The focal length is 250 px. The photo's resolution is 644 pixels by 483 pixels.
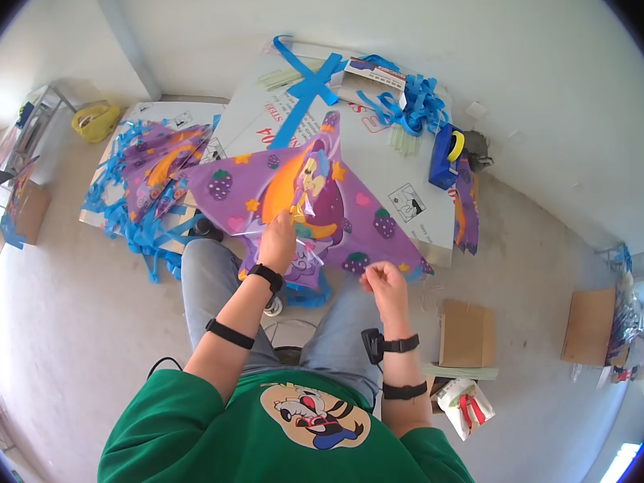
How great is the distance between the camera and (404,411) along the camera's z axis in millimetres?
346

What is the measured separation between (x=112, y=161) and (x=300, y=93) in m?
1.081

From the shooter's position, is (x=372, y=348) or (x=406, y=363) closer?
(x=406, y=363)

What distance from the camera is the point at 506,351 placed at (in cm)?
105.5

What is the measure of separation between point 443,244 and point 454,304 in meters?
0.573

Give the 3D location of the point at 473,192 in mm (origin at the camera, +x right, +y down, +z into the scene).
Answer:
(758, -246, 1052)

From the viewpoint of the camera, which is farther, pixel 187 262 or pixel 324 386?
pixel 187 262

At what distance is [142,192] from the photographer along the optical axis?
2.944 feet

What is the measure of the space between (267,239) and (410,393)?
1.301 ft

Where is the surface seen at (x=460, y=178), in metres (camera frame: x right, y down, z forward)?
(0.672, -0.306, 1.037)

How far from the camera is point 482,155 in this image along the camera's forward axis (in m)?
1.123

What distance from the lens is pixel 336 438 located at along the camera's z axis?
22.5 centimetres

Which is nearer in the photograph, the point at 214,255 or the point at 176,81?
the point at 214,255

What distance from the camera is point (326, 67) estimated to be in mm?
742

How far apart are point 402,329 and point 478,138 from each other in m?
1.144

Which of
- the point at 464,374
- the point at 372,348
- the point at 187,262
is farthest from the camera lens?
the point at 464,374

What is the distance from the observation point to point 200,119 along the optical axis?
3.565 ft

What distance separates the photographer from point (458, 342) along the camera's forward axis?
0.987 metres

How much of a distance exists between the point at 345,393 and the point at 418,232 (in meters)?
0.466

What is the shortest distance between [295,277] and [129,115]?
1468mm

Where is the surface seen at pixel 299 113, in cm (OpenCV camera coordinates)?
(-6.9, -40.2, 69.9)

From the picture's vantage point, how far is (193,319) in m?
0.497

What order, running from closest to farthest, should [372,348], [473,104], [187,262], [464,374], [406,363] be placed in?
1. [406,363]
2. [372,348]
3. [187,262]
4. [473,104]
5. [464,374]
